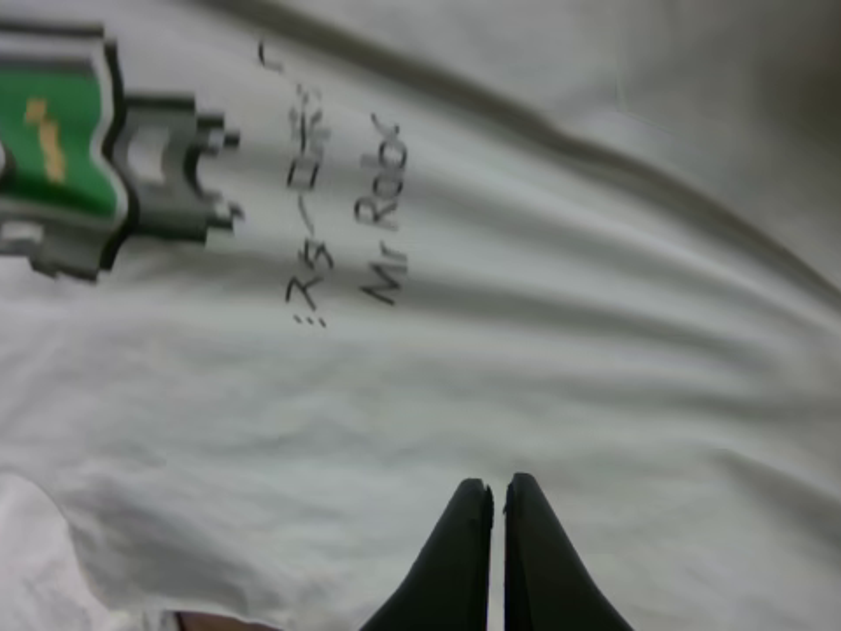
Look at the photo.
Q1. How far should the end effector advance along its axis to be level with the white fabric at [761, 384] (centimetres)? Round it.
A1. It's 7 cm.

Q2. Align with the white fabric at [761, 384]: left or right?
A2. Hmm, right.

